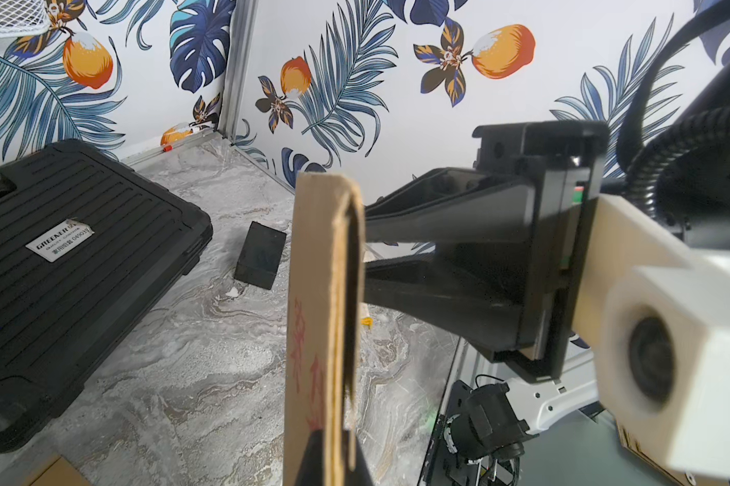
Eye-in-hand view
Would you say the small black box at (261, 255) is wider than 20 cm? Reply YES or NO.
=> NO
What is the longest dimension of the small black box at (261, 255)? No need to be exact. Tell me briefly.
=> About 11 cm, I think.
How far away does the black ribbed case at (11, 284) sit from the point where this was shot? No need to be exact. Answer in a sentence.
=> That's 40 cm.
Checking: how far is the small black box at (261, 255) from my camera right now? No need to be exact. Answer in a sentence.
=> That's 62 cm.
